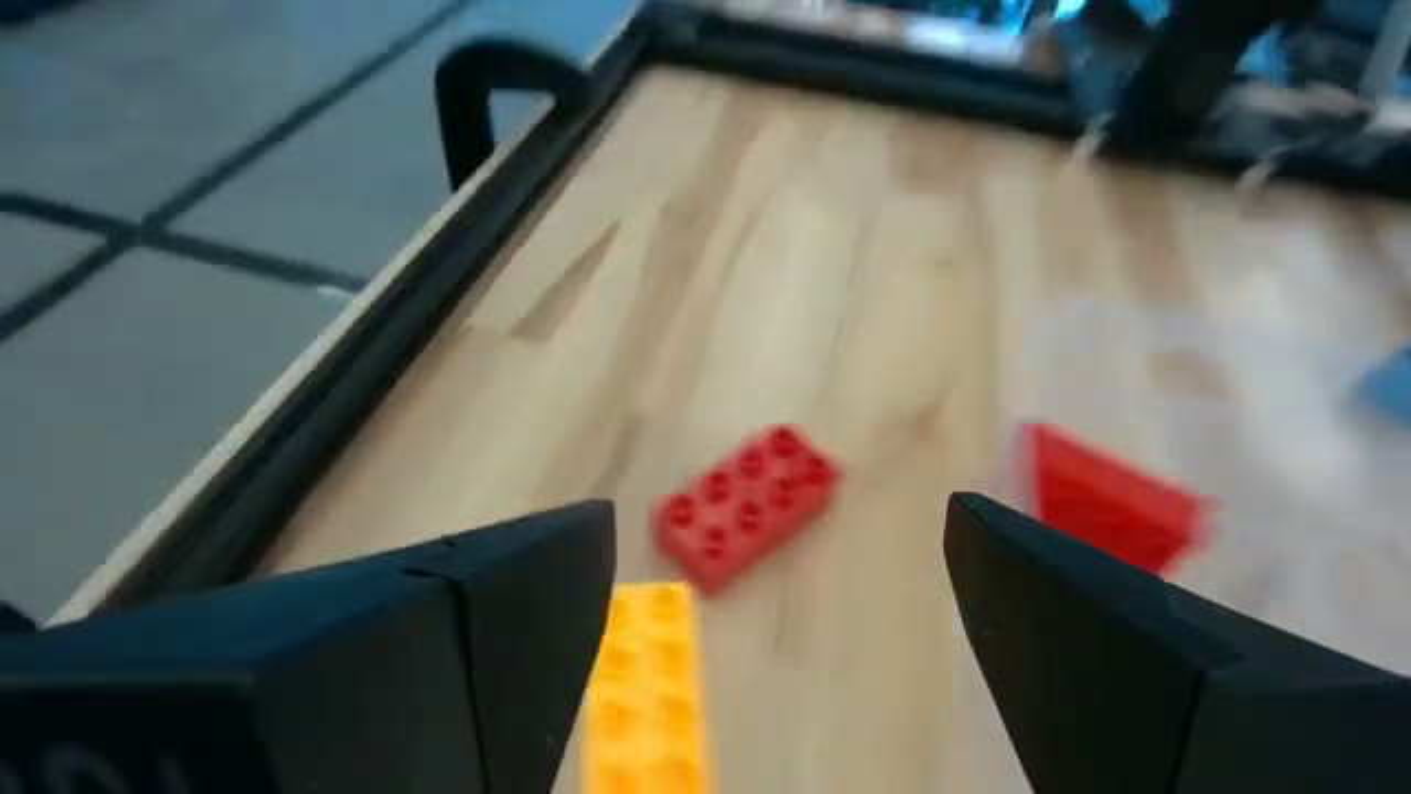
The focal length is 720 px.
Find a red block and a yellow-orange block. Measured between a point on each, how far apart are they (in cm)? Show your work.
Red block: pixel (746, 506), depth ≈ 24.2 cm
Yellow-orange block: pixel (644, 737), depth ≈ 18.9 cm
Gap across the image ≈ 6.1 cm
Depth gap = 24.2 − 18.9 = 5.3 cm
Straight-line distance = √(gap across the image² + depth gap²) = √(6.1² + 5.3²) = 8.1 cm
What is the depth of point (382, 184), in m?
1.86
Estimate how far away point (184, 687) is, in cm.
3.6
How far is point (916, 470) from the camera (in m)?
0.28
